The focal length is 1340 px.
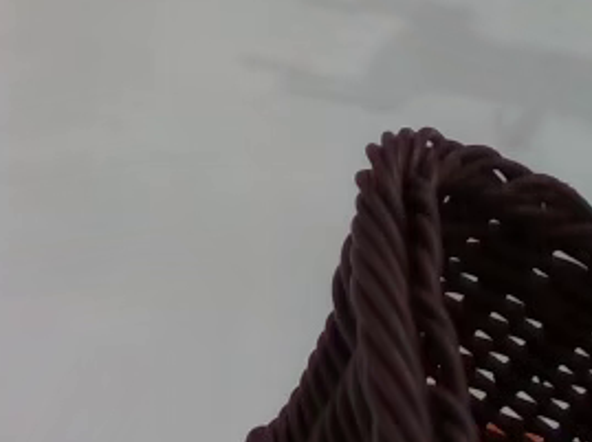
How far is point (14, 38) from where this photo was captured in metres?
0.813

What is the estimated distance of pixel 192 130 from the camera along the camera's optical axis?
715mm

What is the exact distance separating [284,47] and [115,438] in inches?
11.65

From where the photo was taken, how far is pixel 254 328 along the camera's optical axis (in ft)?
1.938

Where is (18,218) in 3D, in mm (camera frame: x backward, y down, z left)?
(-673, -1, 141)

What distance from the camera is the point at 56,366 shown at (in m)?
0.586

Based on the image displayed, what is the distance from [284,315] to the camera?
23.41 inches

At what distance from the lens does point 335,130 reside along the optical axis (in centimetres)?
69.9

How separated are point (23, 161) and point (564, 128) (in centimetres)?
27.8

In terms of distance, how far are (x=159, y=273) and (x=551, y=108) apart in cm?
21.7

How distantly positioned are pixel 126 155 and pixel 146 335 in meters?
0.140

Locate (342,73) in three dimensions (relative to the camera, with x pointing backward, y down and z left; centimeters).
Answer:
(-73.8, -8.1, -2.5)

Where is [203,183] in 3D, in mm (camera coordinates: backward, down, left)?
(-677, -19, 46)

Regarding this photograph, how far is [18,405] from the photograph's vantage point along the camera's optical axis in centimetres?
57.0

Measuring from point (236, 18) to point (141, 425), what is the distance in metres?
0.320

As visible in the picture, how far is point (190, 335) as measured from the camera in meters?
0.593

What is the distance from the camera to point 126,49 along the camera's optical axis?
2.582 ft
